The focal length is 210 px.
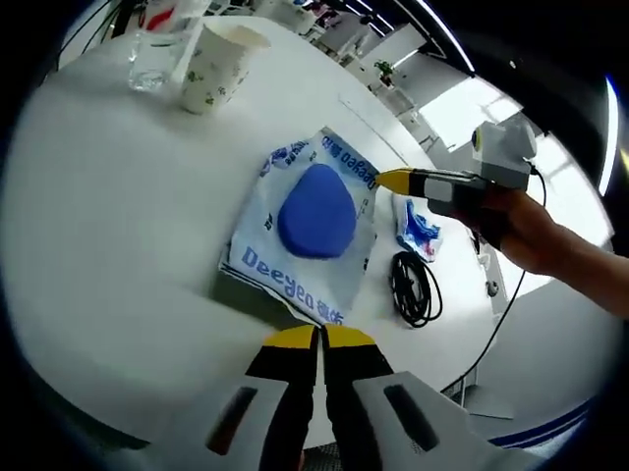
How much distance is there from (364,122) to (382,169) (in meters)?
0.167

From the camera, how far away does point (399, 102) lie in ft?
8.385

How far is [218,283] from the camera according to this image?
0.112 metres

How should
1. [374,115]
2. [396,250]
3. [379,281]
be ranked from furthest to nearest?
[374,115] > [396,250] > [379,281]

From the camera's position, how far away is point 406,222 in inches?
11.11

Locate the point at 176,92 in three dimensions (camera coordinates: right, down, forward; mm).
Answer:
(-145, -142, 132)

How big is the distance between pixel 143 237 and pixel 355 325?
0.175 metres

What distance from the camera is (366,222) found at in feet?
0.742

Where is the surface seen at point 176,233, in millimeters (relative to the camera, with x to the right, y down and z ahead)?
(-88, -1, 104)

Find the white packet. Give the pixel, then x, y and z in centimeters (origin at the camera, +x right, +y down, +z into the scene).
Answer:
(313, 221), at (-0.7, -1.1, 17.1)

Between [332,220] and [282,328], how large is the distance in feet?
0.340

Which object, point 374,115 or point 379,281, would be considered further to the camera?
point 374,115

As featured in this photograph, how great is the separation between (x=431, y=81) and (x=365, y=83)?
2.791 m

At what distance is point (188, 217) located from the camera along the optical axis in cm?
11.3

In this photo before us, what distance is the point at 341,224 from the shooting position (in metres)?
0.195

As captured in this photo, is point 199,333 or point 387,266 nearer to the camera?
point 199,333

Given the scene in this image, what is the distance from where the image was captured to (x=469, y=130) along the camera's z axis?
2.596 meters

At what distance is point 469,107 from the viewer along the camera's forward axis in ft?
8.666
